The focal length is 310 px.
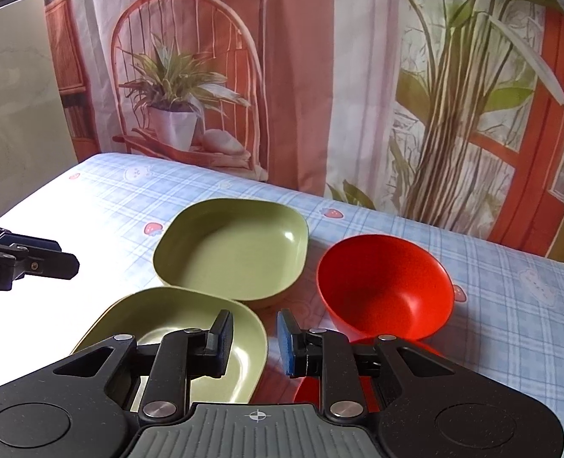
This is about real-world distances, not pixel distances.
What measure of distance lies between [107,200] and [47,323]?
229 millimetres

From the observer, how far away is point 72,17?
54.0 cm

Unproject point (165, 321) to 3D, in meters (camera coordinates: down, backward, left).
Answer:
(0.066, -0.208, 0.082)

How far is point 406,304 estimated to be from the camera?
27.8cm

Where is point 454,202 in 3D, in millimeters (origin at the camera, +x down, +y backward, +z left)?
(-41, -426, -260)

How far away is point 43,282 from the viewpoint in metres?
0.291

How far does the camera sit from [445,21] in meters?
0.294

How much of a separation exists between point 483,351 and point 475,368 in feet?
0.075

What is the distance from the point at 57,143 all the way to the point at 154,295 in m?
1.086

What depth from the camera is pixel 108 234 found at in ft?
1.186

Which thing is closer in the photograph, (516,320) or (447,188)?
(516,320)

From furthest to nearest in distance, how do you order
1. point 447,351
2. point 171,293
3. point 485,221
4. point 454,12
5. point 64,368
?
1. point 485,221
2. point 454,12
3. point 447,351
4. point 171,293
5. point 64,368

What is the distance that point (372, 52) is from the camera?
37.0 cm

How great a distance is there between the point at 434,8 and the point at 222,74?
0.356m

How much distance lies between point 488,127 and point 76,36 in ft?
2.968

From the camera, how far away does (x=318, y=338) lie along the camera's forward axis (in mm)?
96

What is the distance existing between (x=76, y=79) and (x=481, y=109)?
92.7 cm

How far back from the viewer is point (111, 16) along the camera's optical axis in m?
0.505

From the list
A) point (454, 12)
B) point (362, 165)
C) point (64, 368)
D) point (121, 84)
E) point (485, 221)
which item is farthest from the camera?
point (121, 84)

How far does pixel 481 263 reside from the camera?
33.2 centimetres

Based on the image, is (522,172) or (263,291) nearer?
(263,291)

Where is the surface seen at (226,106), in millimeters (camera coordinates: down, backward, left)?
(-217, -525, 95)

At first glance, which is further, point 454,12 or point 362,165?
point 362,165
